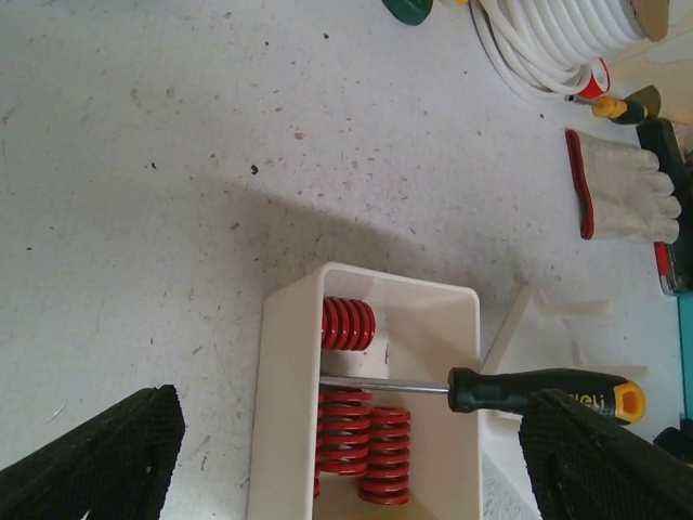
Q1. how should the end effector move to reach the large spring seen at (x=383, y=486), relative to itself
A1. 0.01 metres to the right / 0.14 metres down / 0.08 metres forward

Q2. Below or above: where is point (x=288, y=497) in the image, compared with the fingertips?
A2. below

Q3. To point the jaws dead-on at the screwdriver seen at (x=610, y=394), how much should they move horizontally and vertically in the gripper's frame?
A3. 0.12 metres to the right / 0.07 metres down

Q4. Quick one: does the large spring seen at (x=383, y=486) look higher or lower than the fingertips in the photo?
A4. lower

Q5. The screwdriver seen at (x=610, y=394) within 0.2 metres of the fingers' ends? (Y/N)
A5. Y

